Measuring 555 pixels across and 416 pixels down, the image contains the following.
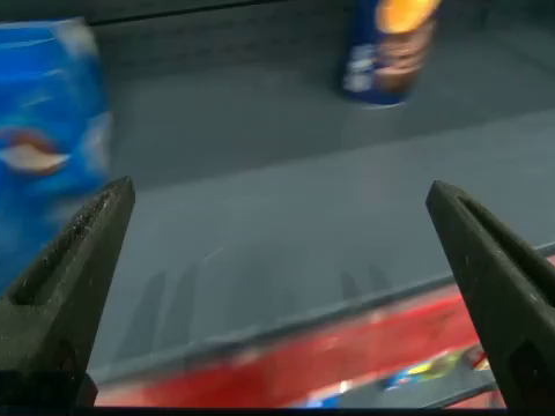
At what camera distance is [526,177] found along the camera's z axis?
10.54 inches

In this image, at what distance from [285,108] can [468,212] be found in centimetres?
23.1

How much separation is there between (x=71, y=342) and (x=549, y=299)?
0.104 metres

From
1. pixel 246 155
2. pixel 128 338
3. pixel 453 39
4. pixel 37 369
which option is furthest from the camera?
pixel 453 39

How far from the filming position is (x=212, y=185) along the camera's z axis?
25.7 cm

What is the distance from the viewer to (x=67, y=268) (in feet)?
0.269

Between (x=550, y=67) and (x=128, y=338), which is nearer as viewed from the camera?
(x=128, y=338)

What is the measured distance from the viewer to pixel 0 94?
194mm

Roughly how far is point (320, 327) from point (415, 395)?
43.4cm

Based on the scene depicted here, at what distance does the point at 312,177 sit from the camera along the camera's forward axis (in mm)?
266

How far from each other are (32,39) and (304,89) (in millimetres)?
209

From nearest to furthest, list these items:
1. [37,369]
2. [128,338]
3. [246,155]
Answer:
[37,369] < [128,338] < [246,155]

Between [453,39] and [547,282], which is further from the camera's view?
[453,39]

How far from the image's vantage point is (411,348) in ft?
0.714

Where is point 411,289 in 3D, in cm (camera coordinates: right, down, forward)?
(7.2, 4.5, 21.2)

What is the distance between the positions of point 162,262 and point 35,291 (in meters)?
0.139

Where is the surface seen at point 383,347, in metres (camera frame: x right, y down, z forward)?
(0.057, 0.075, 0.208)

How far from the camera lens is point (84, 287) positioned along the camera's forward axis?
0.279ft

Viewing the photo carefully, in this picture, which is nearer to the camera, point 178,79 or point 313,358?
point 313,358

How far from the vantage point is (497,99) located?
32.8 cm

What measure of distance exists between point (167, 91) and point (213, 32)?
78mm

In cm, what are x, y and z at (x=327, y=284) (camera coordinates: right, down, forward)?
(2.7, 4.3, 21.2)

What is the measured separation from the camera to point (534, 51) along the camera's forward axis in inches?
15.07
